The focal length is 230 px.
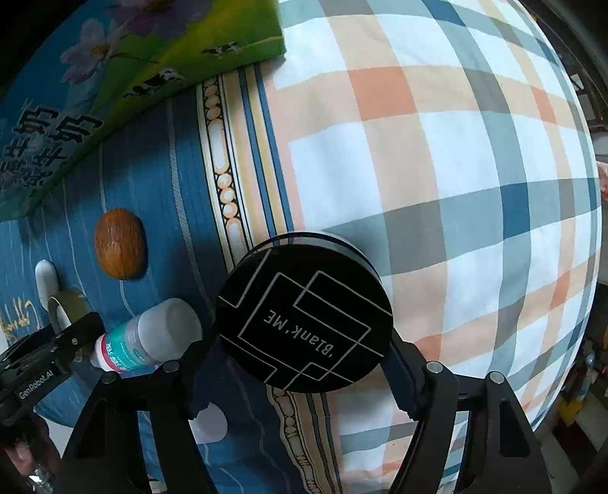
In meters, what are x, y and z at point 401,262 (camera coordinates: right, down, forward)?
(0.052, 0.003, 0.116)

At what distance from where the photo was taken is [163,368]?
71 mm

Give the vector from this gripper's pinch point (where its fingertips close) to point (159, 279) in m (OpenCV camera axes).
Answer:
(-0.093, -0.022, 0.002)

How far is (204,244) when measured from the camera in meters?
0.123

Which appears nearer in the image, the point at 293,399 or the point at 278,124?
the point at 278,124

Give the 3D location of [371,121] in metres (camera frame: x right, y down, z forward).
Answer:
(0.036, -0.069, 0.103)

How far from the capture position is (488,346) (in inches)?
4.90

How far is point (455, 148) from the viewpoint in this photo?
100mm

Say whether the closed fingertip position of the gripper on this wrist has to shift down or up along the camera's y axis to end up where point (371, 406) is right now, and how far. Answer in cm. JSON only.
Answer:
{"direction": "down", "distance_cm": 6.8}

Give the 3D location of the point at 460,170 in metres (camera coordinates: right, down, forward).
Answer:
(0.088, -0.048, 0.103)

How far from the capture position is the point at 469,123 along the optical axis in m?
0.096

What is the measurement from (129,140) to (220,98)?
2.94 inches

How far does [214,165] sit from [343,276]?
9.0cm

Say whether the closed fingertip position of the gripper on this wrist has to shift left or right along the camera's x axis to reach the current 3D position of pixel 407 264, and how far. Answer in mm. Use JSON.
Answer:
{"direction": "right", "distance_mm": 55}

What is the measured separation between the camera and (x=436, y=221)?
0.110m

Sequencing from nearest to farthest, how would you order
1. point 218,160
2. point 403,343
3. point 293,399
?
point 403,343 < point 218,160 < point 293,399

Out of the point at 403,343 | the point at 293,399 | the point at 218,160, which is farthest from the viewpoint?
the point at 293,399

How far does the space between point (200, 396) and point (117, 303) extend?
13.3 centimetres

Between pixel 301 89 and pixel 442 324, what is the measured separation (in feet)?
0.523

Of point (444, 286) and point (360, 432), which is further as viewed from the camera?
point (360, 432)

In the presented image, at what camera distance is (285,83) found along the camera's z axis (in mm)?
102

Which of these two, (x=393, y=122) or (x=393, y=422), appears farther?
(x=393, y=422)

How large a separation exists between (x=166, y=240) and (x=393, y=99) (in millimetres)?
153

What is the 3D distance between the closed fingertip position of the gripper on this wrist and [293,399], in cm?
6.1

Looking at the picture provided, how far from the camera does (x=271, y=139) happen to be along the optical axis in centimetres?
10.9

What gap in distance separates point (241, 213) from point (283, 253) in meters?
0.048

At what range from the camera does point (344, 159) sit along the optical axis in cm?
10.8
